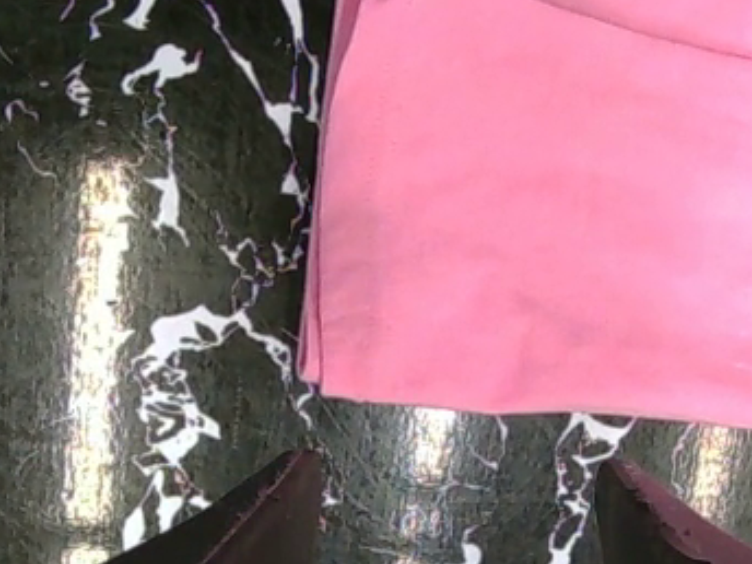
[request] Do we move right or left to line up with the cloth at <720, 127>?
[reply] Right
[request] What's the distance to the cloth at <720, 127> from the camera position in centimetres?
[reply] 28.2 centimeters
